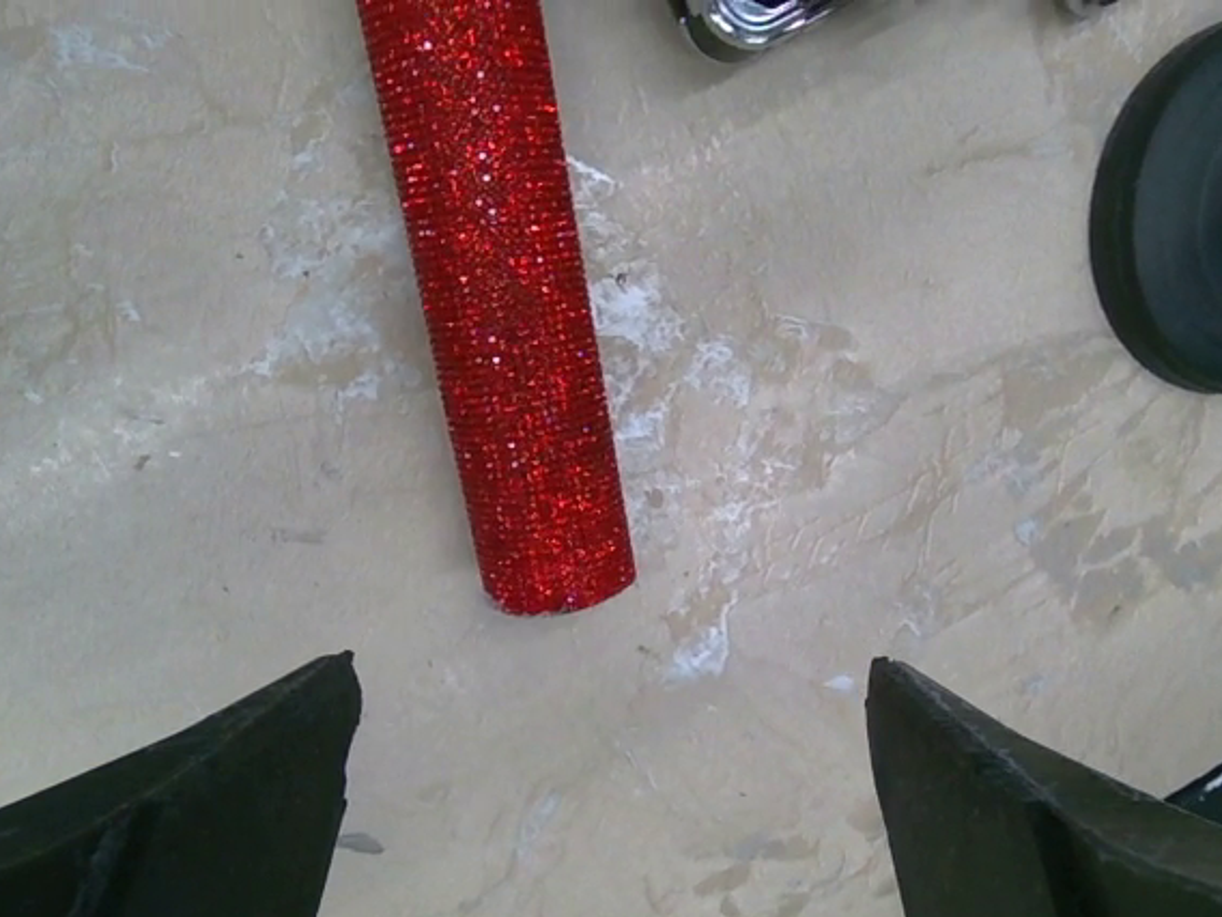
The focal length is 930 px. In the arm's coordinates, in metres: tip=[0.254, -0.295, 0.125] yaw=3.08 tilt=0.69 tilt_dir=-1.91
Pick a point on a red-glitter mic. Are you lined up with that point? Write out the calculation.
Red-glitter mic: pixel (500, 302)
Going straight down, the gripper lands at: (555, 568)
Offset right in the picture ≈ -0.013 m
Offset up in the picture ≈ 0.061 m
Picture right, in the arm's axes = (cos(yaw), sin(yaw)) = (cos(3.08), sin(3.08)) = (-0.998, 0.062)
Picture up, in the arm's axes = (-sin(yaw), cos(yaw)) = (-0.062, -0.998)
Move = offset right * picture right + offset up * picture up = -0.013 * (-0.998, 0.062) + 0.061 * (-0.062, -0.998) = (0.009, -0.062) m
New position = tip + move = (0.254, -0.295) + (0.009, -0.062) = (0.263, -0.357) m
Length of the move = sqrt(0.009^2 + (-0.062)^2) = 0.063 m
Lined up (within 0.02 m)? 0.063 >= 0.02, so no
